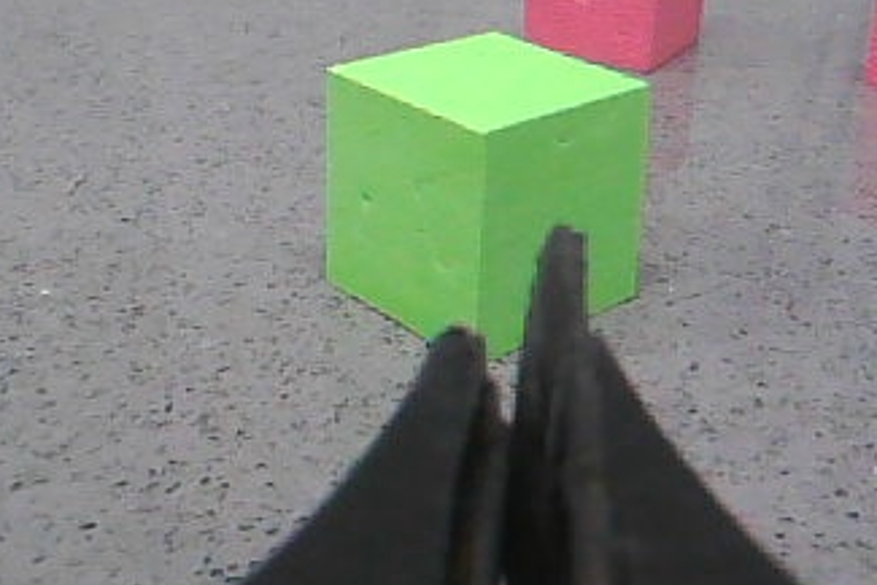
**How wide should I open the fingers to get around the lime-green foam cube (centimetres)? Round it.**
8 cm

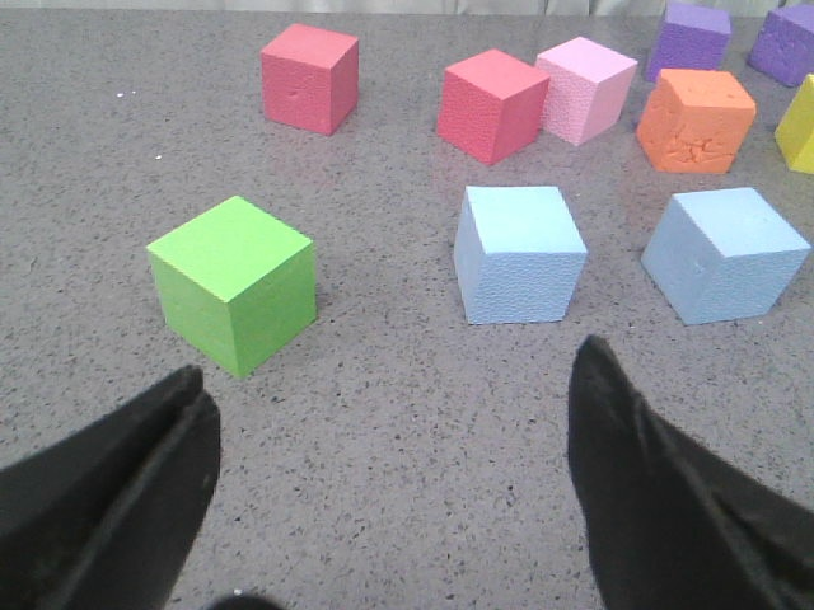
**How wide should I open the fingers to get around the orange foam cube at (700, 113) (centimetres)? Round it.**
8 cm

